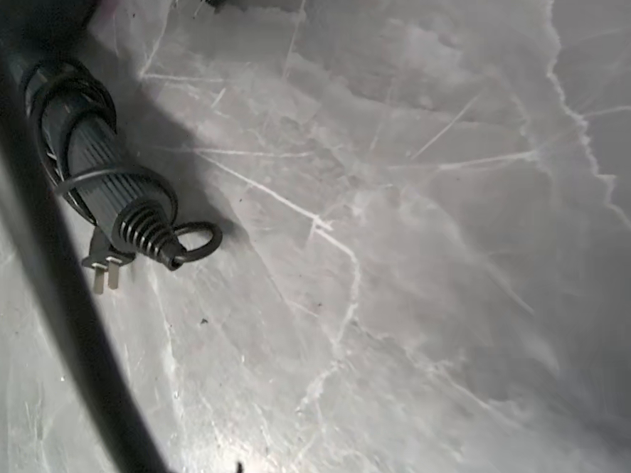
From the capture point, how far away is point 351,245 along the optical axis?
0.656 feet

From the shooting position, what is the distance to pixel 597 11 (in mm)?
181

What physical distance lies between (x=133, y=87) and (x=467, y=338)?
0.735ft

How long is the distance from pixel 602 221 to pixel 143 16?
25.8 cm

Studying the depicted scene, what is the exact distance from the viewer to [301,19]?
23.3 cm

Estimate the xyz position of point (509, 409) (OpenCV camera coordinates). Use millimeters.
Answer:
(56, 50, 168)

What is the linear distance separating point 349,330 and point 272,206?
0.062 meters

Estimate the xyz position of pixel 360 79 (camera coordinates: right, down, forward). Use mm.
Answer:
(16, -62, 213)

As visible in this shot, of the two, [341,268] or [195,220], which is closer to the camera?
[341,268]

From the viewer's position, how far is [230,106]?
0.242 meters

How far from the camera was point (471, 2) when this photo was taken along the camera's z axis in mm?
200

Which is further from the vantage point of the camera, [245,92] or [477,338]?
[245,92]

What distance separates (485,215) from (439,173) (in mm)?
21

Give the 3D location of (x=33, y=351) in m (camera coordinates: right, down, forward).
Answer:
(-0.182, 0.070, 0.277)

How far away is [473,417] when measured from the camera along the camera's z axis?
0.562 ft

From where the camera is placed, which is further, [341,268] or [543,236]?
[341,268]

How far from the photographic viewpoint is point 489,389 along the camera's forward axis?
17.1 cm

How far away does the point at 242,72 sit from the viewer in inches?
9.53

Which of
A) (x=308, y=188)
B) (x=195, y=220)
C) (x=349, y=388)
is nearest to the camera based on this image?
(x=349, y=388)

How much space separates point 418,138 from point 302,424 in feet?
0.368

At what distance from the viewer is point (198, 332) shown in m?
0.223

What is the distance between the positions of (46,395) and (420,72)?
258 mm

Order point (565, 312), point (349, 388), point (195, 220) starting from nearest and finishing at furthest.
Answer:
point (565, 312) < point (349, 388) < point (195, 220)
